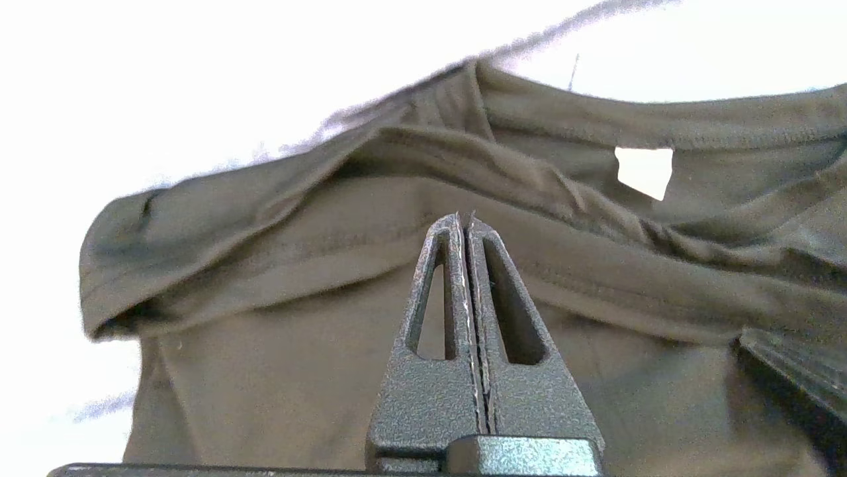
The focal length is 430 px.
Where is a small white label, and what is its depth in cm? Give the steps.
Location: (645, 169)
Edge pixels: (618, 173), (671, 175)
Apparent size = √((671 − 618)² + (175 − 173)²) = 53 px
Real size ≈ 2.5 cm
Distance from the camera = focal length × real size ÷ apparent size = 430 × 2.5 ÷ 53 = 20.3 cm
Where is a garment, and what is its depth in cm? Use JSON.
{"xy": [248, 264], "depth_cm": 18.5}
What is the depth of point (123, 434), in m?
0.216
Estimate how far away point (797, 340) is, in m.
0.198
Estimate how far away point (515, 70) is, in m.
0.225
